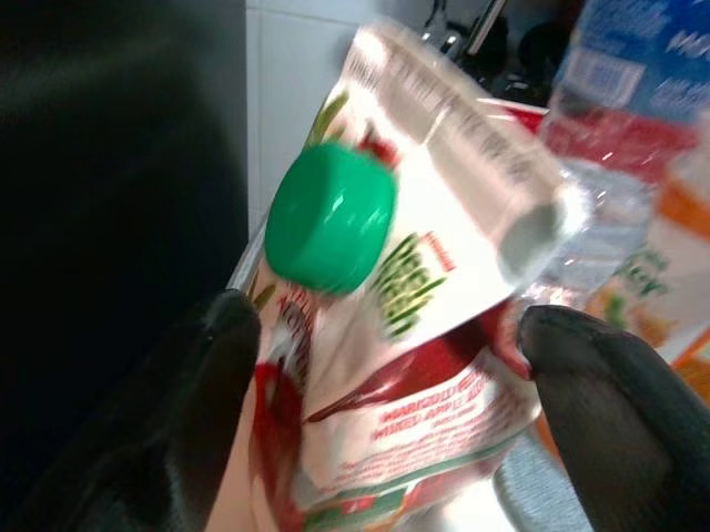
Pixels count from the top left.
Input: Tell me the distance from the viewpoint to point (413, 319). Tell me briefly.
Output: Depth: 8.3 centimeters.
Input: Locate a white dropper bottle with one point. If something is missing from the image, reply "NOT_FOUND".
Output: NOT_FOUND
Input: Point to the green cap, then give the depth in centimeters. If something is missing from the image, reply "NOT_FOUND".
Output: (331, 217), 8.8 centimeters
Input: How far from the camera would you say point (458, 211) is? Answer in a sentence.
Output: The camera is 8.6 centimeters from point (458, 211).
